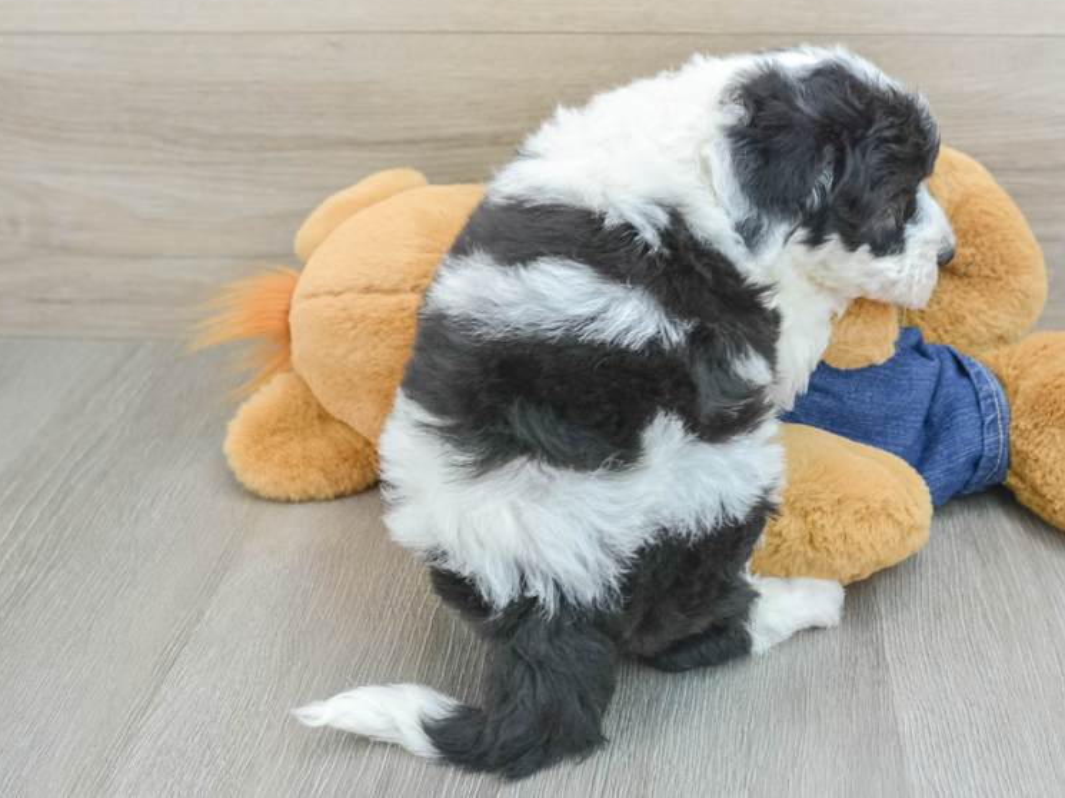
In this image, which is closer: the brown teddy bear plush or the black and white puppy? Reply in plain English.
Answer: The nearer one is the black and white puppy.
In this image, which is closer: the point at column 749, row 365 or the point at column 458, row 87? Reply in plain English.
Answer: The nearer one is the point at column 749, row 365.
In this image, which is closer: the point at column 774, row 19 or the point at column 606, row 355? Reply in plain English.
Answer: The nearer one is the point at column 606, row 355.
